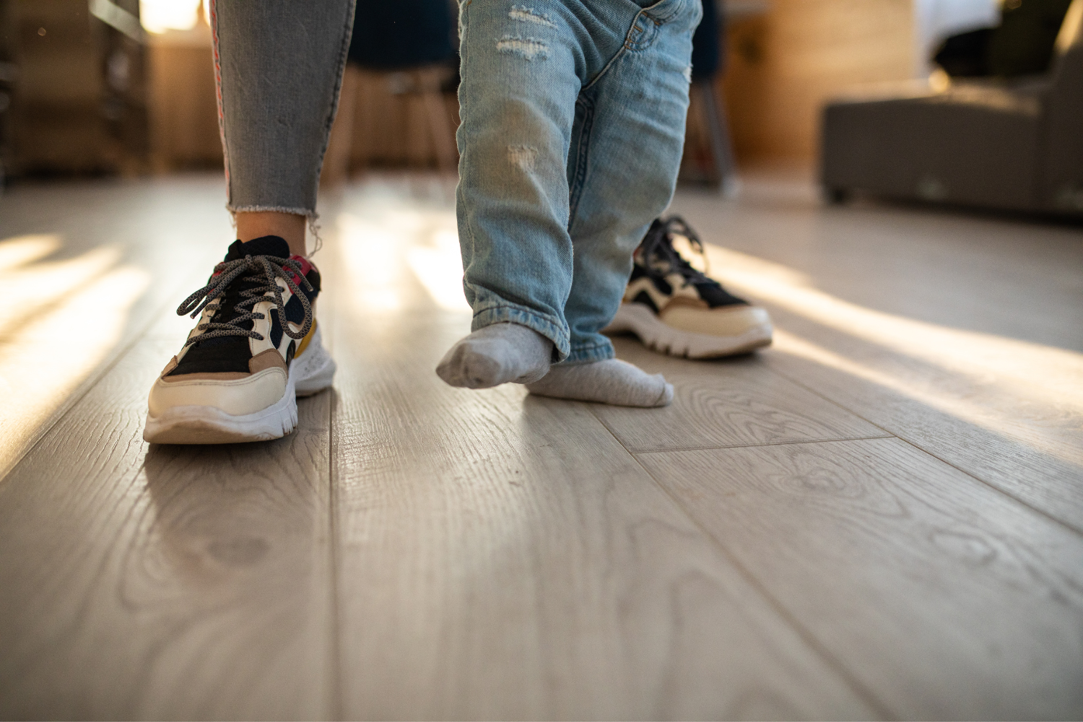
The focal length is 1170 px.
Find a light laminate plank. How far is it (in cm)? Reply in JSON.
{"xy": [725, 406], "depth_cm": 86.2}
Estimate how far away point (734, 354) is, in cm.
102.1
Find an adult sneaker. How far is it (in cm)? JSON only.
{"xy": [242, 351], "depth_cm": 76.6}
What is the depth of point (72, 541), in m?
0.63
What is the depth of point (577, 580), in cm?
59.9
